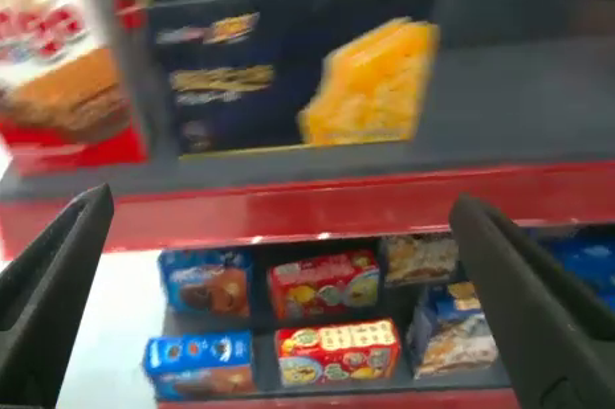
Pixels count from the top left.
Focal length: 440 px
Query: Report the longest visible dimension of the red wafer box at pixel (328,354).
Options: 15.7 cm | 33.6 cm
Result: 15.7 cm
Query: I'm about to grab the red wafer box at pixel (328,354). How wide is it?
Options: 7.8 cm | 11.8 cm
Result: 7.8 cm
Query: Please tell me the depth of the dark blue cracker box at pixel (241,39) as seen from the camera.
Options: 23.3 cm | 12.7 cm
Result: 23.3 cm
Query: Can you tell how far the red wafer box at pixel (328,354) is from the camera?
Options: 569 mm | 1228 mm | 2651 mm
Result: 569 mm
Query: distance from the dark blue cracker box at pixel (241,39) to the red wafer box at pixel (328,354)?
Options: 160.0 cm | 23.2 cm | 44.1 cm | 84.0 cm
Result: 44.1 cm
